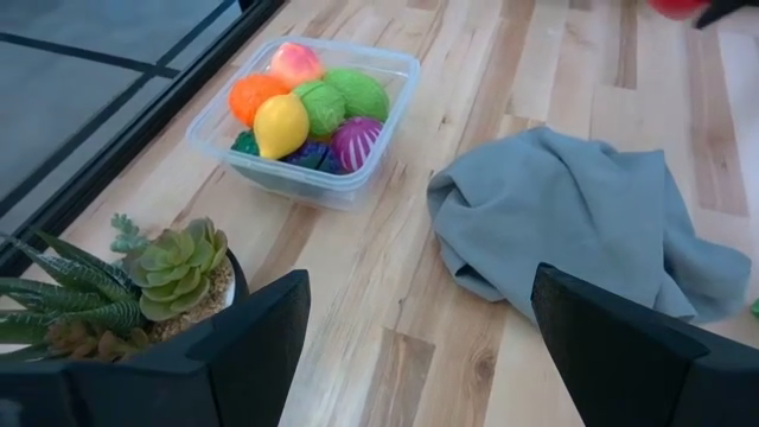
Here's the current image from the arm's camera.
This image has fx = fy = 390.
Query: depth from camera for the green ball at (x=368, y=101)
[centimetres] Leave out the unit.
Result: 36.7
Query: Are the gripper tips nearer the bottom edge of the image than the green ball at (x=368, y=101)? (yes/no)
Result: yes
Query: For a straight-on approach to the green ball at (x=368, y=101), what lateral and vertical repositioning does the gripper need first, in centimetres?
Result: 2.6 to the left and 3.4 up
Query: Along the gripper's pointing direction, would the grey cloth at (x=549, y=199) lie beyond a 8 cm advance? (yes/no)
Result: yes
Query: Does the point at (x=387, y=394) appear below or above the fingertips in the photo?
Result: below
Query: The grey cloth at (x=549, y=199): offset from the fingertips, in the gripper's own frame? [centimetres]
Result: 11.7 to the right, 3.2 down and 18.4 forward
